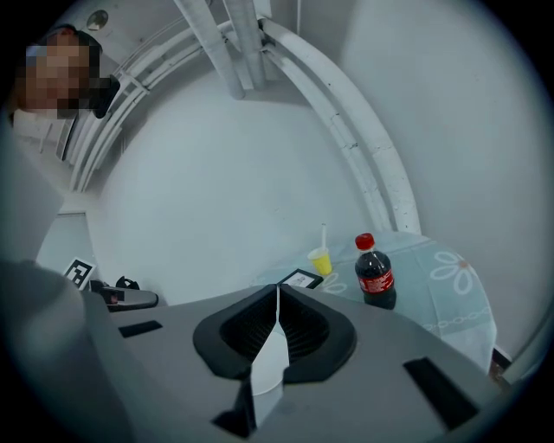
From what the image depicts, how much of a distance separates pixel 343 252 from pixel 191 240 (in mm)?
1059

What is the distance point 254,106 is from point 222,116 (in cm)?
26.2

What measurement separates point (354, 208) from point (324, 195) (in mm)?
231

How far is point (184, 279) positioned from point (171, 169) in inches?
38.71

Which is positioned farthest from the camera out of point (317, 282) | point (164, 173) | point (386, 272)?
point (164, 173)

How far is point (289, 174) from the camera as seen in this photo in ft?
2.743

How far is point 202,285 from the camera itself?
967mm

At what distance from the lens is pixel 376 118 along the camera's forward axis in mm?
298

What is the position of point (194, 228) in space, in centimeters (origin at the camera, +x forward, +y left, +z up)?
(92.9, 66.1, -6.2)

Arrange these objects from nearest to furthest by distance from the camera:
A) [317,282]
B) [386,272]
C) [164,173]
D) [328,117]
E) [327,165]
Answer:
1. [386,272]
2. [317,282]
3. [328,117]
4. [327,165]
5. [164,173]

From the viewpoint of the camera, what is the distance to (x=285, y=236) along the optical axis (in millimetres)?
870

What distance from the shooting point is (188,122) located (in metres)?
0.865

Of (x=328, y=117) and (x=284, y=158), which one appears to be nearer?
(x=328, y=117)

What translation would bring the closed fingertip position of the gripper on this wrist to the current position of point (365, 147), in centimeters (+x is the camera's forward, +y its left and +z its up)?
(28.4, -32.9, 32.3)

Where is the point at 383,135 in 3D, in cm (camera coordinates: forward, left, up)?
(30.4, -33.3, 27.2)

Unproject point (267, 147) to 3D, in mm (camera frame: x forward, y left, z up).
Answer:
(835, 77, 509)

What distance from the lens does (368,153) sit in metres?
0.399

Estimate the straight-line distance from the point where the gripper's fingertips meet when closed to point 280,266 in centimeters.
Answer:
58.0

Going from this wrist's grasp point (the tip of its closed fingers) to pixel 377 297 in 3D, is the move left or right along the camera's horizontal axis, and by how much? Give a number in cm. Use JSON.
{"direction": "right", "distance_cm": 17.3}

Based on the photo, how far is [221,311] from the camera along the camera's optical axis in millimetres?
63

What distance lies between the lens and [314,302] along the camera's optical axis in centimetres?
7.4

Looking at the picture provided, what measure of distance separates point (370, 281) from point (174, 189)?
131.7 cm

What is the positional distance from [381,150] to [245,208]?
80.0 cm

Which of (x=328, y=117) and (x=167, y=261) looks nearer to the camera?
(x=328, y=117)

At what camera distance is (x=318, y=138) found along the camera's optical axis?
794mm

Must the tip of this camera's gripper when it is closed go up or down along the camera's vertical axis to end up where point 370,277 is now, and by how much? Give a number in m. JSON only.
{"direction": "down", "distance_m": 0.035}
